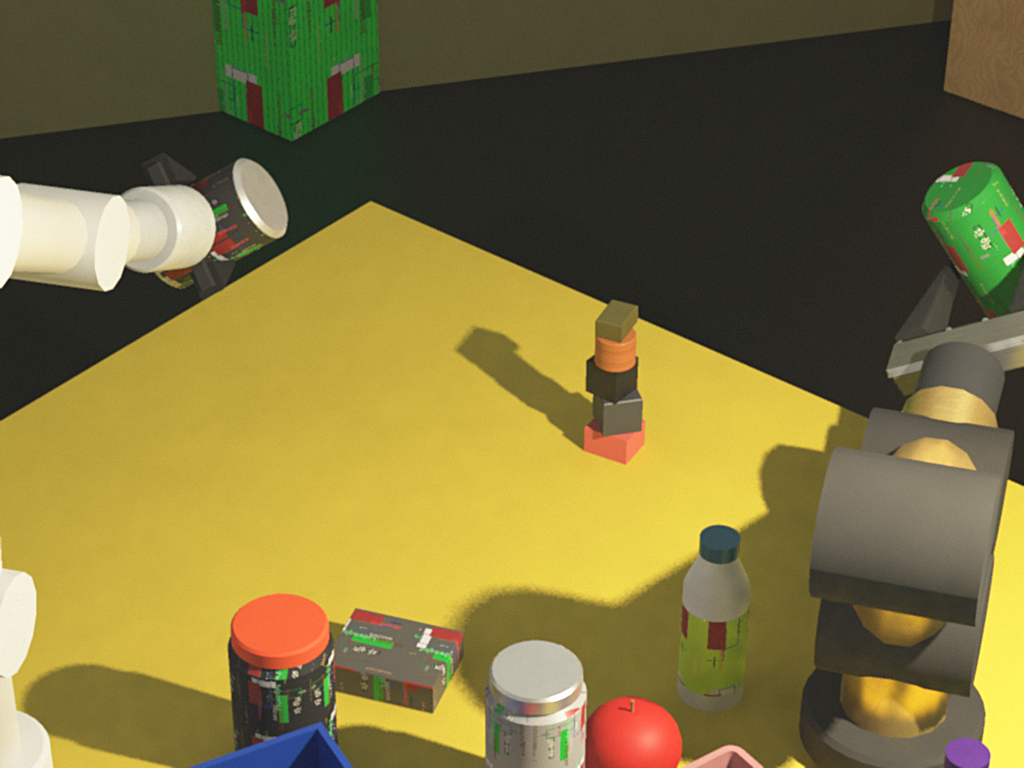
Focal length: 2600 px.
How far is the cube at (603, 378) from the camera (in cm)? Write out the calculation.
True span ≈ 4.3 cm
Edge pixels: (586, 378), (637, 380)
Span in the image = √((637 − 586)² + (380 − 378)²) = 51 px
Distance from the camera = focal length × true span ÷ span in the image = 2600 × 4.3 ÷ 51 = 219.2 cm
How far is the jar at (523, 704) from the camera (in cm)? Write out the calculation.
True span ≈ 6.9 cm
Edge pixels: (485, 704), (585, 704)
Span in the image = 585 − 485 = 100 px
Distance from the camera = focal length × true span ÷ span in the image = 2600 × 6.9 ÷ 100 = 179.4 cm
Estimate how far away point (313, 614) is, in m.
1.838
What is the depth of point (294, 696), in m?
1.822
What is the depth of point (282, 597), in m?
1.853
